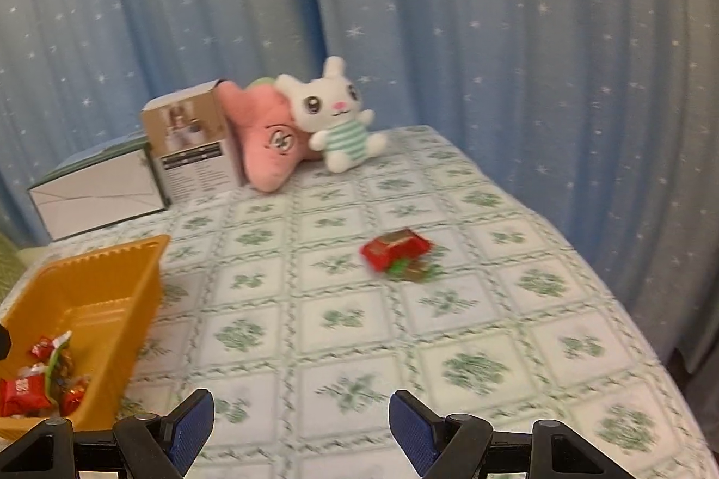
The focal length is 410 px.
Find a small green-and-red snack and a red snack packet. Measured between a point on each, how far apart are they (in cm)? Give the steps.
Small green-and-red snack: pixel (412, 271), depth: about 40.0 cm
Red snack packet: pixel (393, 249), depth: about 41.1 cm
Difference across the image: about 2.9 cm
Depth difference = 41.1 - 40.0 = 1.1 cm
Total distance = sqrt(difference across the image^2 + depth difference^2) = sqrt(2.9^2 + 1.1^2) = 3.1 cm
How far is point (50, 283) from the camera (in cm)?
48.3
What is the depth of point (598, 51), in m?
0.580
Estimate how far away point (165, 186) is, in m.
0.685
